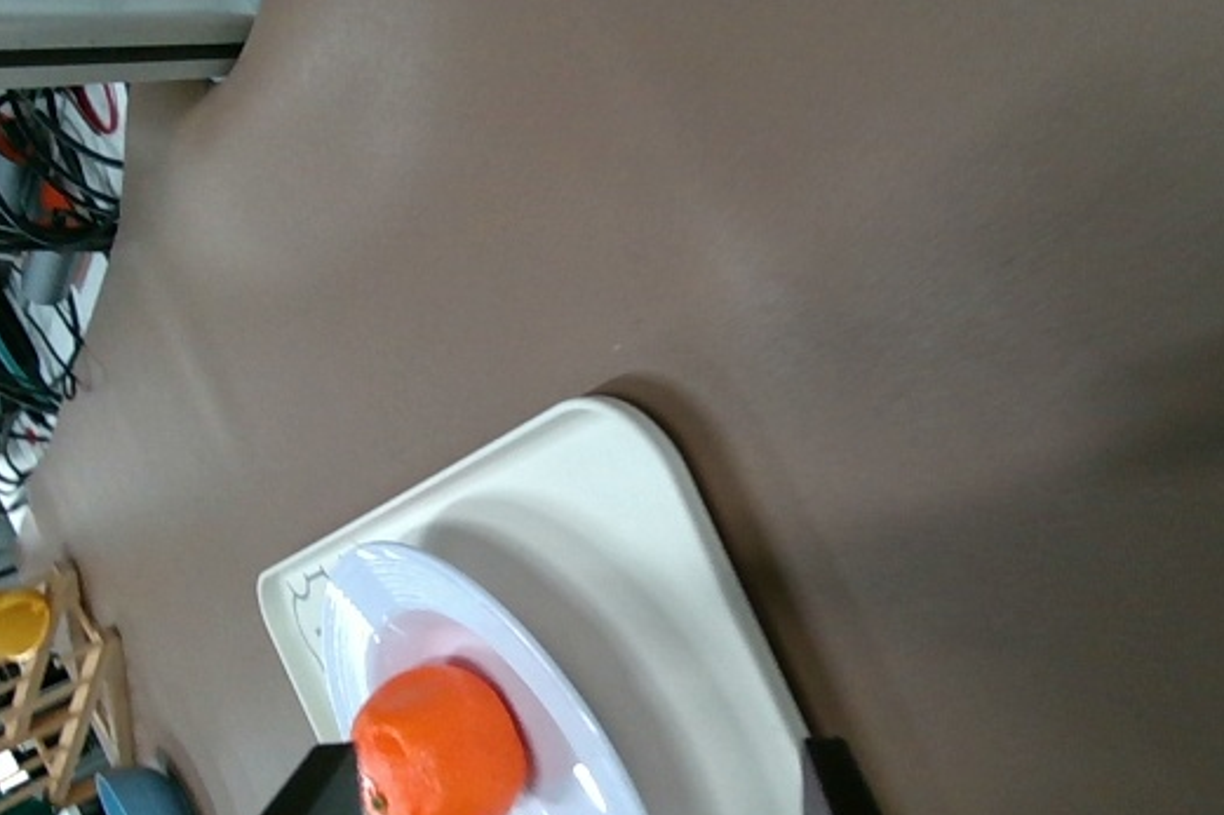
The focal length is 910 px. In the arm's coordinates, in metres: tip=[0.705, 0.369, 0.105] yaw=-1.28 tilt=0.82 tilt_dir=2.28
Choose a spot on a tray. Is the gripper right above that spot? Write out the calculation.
Tray: at (576, 517)
Spot straight below the gripper: (881, 545)
Gap right in the image ≈ -0.109 m
Gap up in the image ≈ -0.031 m (measured in the arm's xy plane; from this camera angle, the point appears above the landing spot)
Image right, in the arm's axes = (cos(yaw), sin(yaw)) = (cos(-1.28), sin(-1.28)) = (0.287, -0.958)
Image up, in the arm's axes = (-sin(yaw), cos(yaw)) = (0.958, 0.287)
Move = gap right × image right + gap up × image up = -0.109 × (0.287, -0.958) + (-0.031) × (0.958, 0.287) = (-0.061, 0.096) m
New position = tip + move = (0.705, 0.369) + (-0.061, 0.096) = (0.644, 0.465) m
Length of the move = √((-0.061)² + 0.096²) = 0.114 m
Lined up (within 0.02 m)? 0.114 ≥ 0.02, so no
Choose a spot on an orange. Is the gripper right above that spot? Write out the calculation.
Orange: at (435, 733)
Spot straight below the gripper: (881, 545)
Gap right in the image ≈ -0.159 m
Gap up in the image ≈ -0.133 m
Image right, in the arm's axes = (cos(yaw), sin(yaw)) = (cos(-1.28), sin(-1.28)) = (0.287, -0.958)
Image up, in the arm's axes = (-sin(yaw), cos(yaw)) = (0.958, 0.287)
Move = gap right × image right + gap up × image up = -0.159 × (0.287, -0.958) + (-0.133) × (0.958, 0.287) = (-0.173, 0.114) m
New position = tip + move = (0.705, 0.369) + (-0.173, 0.114) = (0.532, 0.483) m
Length of the move = √((-0.173)² + 0.114²) = 0.207 m
Lined up (within 0.02 m)? 0.207 ≥ 0.02, so no
